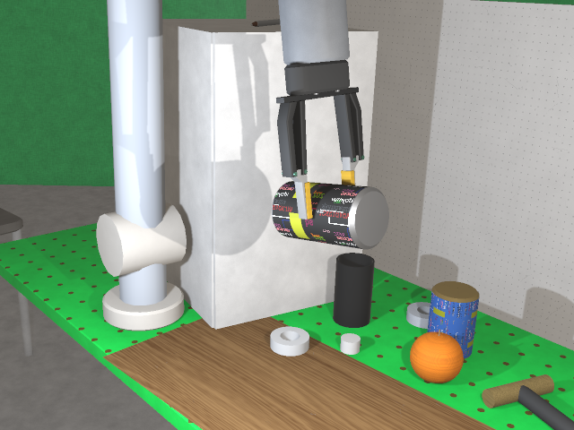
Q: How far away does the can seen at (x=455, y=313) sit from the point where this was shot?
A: Depth: 42.0 inches.
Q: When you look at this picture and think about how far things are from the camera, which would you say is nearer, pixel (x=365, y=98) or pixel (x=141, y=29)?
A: Pixel (x=141, y=29) sits closer.
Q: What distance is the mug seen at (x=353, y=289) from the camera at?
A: Around 46.1 inches.
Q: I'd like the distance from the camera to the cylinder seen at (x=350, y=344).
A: 43.4 inches.
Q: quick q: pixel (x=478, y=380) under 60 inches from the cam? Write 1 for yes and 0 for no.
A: 1
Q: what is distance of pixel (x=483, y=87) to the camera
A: Around 51.9 inches.
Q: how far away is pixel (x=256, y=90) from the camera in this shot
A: Somewhere near 42.4 inches.
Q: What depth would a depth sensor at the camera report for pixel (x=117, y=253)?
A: It's roughly 44.1 inches from the lens.
